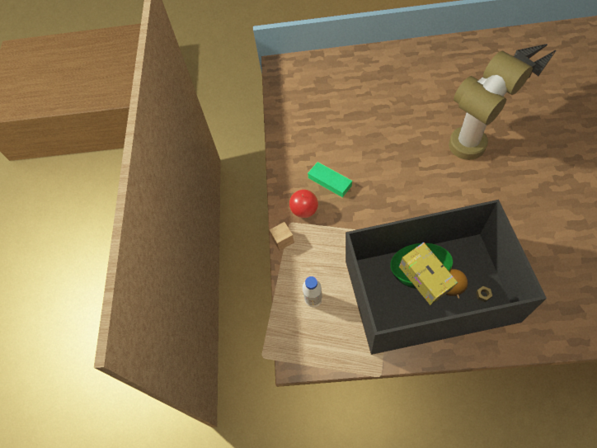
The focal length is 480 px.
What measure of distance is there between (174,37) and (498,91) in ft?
3.48

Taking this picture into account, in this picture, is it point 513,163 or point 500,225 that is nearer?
point 500,225

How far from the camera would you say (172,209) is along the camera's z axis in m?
1.43

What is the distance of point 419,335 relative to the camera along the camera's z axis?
1119 mm

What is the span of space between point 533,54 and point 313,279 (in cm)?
93.6

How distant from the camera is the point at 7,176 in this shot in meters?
2.34

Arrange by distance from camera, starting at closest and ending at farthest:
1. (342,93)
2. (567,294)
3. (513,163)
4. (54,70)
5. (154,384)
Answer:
(154,384) → (567,294) → (513,163) → (342,93) → (54,70)

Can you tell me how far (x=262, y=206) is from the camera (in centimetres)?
213.8

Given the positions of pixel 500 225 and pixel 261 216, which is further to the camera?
pixel 261 216

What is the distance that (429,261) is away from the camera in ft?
3.56

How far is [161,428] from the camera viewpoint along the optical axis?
1.72 m

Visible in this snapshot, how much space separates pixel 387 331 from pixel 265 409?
85.8cm

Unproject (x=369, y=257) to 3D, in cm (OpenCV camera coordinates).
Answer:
(19.1, 8.9, 131.1)

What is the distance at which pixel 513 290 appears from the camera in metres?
1.20

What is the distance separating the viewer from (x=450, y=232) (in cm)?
127.7

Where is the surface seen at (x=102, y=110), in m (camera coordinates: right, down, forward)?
(-0.874, -0.508, 2.132)

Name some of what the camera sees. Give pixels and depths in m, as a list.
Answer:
- block [330,179]: 1.424 m
- box [427,273]: 1.077 m
- cube [281,236]: 1.320 m
- bottle [312,292]: 1.186 m

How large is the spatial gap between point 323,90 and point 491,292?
0.84 meters
